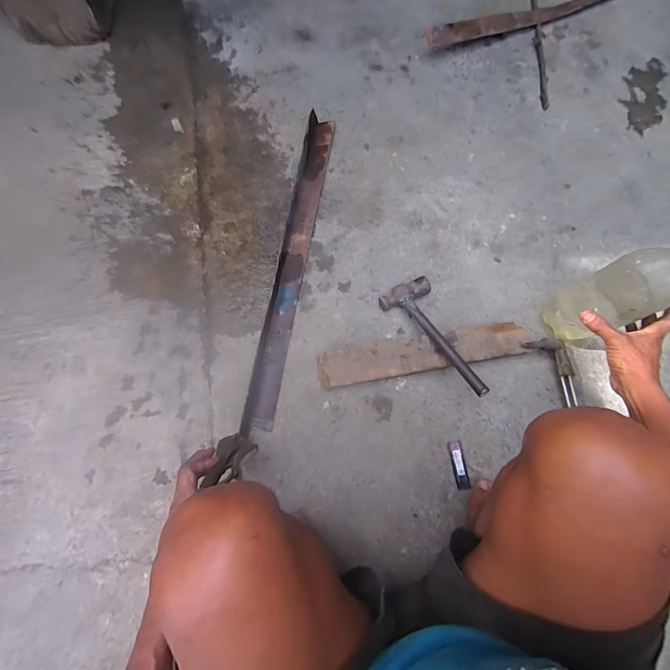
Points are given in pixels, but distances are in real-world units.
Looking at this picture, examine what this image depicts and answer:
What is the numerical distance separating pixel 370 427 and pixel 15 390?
2.243ft

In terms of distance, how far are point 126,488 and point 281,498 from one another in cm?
27.9

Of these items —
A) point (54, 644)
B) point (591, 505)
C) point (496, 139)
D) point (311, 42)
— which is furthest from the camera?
point (311, 42)

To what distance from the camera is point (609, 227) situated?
75.9cm

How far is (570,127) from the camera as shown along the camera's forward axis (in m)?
0.810

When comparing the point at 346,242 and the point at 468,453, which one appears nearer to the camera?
the point at 468,453

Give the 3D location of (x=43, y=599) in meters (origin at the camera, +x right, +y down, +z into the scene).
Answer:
(-0.472, 0.429, 0.558)

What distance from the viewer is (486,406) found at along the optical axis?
658 mm

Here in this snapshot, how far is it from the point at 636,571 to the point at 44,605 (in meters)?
0.803

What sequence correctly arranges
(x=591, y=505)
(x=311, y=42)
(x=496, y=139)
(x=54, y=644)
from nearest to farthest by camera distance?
(x=591, y=505) → (x=54, y=644) → (x=496, y=139) → (x=311, y=42)

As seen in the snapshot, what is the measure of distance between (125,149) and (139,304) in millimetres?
403

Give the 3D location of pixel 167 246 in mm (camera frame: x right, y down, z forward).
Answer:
(-364, -193, 748)

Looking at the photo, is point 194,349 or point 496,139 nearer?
point 194,349

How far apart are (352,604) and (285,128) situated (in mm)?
918

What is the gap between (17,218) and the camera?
766mm

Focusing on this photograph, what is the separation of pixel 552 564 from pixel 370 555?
38.2 cm

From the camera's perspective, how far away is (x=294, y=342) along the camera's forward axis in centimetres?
69.1

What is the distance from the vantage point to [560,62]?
868 mm

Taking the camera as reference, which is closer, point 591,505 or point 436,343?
point 591,505

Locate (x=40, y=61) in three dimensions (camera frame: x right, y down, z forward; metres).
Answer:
(-0.753, -0.700, 0.880)

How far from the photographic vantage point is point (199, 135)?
825mm

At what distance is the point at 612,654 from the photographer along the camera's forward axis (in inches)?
11.99

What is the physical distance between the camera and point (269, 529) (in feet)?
0.865
